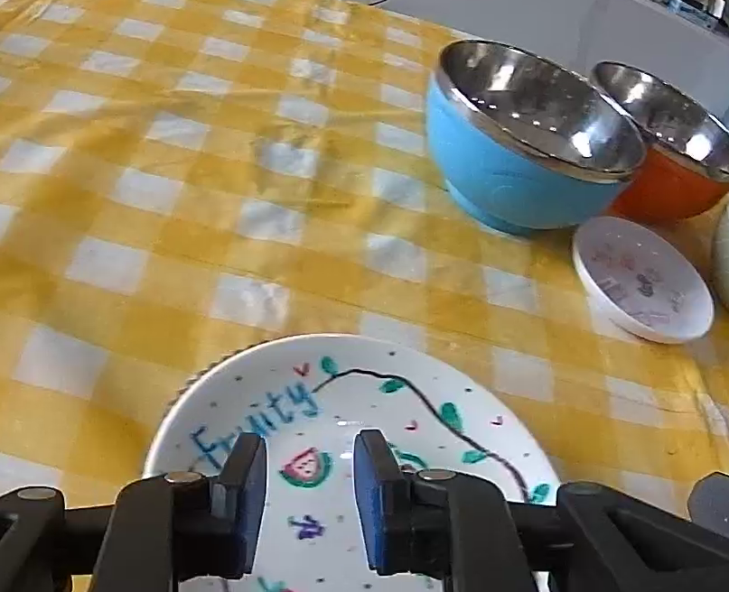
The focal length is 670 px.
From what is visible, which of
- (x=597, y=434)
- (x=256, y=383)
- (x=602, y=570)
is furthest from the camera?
(x=597, y=434)

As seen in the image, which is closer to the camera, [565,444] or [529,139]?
[565,444]

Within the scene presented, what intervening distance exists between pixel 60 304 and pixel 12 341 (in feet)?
0.08

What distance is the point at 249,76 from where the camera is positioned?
1.280 ft

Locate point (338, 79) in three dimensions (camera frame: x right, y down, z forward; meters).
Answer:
(-0.016, -0.139, 0.417)

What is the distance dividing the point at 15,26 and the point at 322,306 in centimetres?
28.2

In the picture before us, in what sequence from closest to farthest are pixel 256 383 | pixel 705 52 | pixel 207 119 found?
pixel 256 383 → pixel 207 119 → pixel 705 52

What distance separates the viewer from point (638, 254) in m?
0.37

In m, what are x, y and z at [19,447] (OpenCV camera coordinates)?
(-0.109, 0.049, 0.190)

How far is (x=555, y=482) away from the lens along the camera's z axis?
22.1cm

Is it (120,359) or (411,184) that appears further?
(411,184)

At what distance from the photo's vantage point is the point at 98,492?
18.9 centimetres

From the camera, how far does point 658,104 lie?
1.388 ft

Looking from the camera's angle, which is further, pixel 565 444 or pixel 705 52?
pixel 705 52

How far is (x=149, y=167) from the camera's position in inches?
11.91

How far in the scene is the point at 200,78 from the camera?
372 millimetres

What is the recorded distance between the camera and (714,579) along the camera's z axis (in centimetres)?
6.7

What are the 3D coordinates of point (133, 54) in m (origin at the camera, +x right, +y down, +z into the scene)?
(-0.138, -0.147, 0.372)

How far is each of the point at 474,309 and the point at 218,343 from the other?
0.392 ft

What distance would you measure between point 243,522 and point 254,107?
0.998ft

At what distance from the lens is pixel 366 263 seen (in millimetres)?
301

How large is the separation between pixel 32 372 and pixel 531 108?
29.3cm

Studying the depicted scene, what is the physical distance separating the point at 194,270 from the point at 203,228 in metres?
0.03
